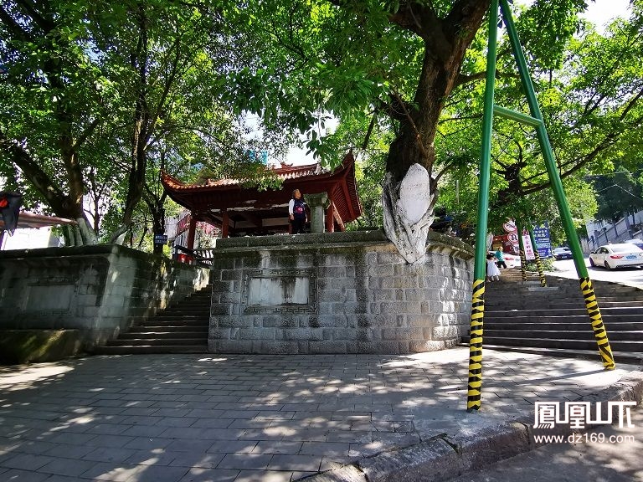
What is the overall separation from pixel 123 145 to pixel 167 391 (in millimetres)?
8143

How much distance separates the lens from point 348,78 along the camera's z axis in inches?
154

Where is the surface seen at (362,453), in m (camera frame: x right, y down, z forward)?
(0.29, 1.50, 2.37)

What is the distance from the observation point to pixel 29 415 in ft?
12.0

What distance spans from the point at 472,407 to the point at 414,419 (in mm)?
574

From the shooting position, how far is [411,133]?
680cm

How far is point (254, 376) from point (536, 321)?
6096 millimetres

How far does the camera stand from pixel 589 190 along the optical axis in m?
24.2

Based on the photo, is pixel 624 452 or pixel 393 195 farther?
pixel 393 195

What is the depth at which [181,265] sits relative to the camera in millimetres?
11000

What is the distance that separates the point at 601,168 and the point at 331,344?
12265mm

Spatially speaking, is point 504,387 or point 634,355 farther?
point 634,355

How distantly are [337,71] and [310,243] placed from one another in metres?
3.64

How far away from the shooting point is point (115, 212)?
15.5 meters

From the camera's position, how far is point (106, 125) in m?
7.87

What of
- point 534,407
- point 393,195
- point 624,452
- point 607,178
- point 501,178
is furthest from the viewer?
point 607,178

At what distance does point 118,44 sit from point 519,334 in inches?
406

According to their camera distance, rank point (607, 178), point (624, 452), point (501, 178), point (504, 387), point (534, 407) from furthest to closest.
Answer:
point (607, 178), point (501, 178), point (504, 387), point (534, 407), point (624, 452)

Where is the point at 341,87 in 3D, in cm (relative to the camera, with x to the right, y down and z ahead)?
(23, -183, 399)

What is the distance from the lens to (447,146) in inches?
496

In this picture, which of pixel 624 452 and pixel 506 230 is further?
pixel 506 230

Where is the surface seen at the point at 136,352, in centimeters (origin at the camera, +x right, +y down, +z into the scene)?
(-423, 255, 764)

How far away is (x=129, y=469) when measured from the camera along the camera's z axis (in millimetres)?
2385
